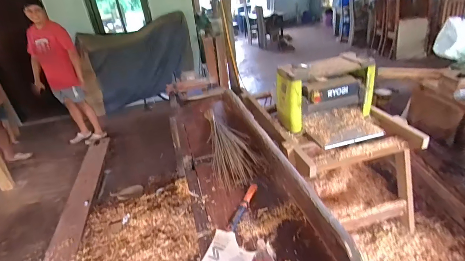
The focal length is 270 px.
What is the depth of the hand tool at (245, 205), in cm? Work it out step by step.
Opposite edges: (255, 183), (230, 230)
Real size parallel to the image plane: about 21.5 cm
Size in the image = sqrt((255 - 230)^2 + (230 - 183)^2) = 53 px
Depth = focal length * real size / size in the image = 270 * 21.5 / 53 = 109.5 cm
